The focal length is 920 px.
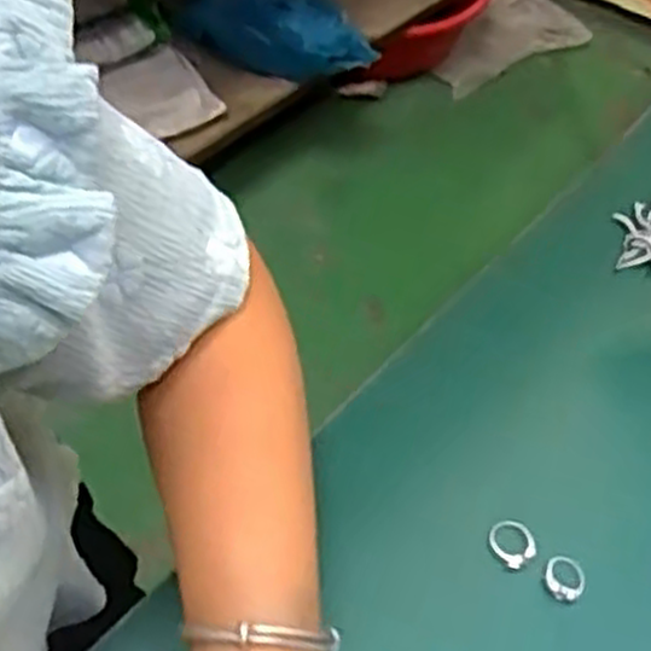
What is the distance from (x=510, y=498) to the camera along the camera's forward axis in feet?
1.563

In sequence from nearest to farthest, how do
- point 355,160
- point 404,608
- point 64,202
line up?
point 64,202, point 404,608, point 355,160

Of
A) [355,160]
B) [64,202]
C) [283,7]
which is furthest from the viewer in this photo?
[355,160]

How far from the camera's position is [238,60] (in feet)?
4.533

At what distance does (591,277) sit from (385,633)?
257 mm

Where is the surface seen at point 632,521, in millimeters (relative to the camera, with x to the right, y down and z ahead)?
(158, 100, 482)

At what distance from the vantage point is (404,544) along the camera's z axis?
1.513 feet

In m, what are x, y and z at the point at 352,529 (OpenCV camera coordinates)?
(0.013, 0.102, 0.466)

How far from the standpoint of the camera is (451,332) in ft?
1.742

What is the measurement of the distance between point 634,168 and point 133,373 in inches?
15.78

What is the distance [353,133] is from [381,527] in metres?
1.171

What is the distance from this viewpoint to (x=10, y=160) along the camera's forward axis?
241mm

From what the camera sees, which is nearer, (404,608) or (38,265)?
(38,265)

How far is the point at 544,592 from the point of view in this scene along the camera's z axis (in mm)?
450

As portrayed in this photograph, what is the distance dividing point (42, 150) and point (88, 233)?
0.026m

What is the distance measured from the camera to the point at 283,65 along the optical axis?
1.361 m

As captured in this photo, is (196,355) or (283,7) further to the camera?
(283,7)

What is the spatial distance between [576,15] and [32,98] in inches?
69.83

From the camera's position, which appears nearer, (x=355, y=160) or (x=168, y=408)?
(x=168, y=408)

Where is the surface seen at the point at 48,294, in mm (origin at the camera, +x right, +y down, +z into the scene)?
(-78, -9, 257)

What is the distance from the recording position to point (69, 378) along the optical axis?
323 mm

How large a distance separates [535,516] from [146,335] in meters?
0.236

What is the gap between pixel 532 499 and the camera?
47.9 cm
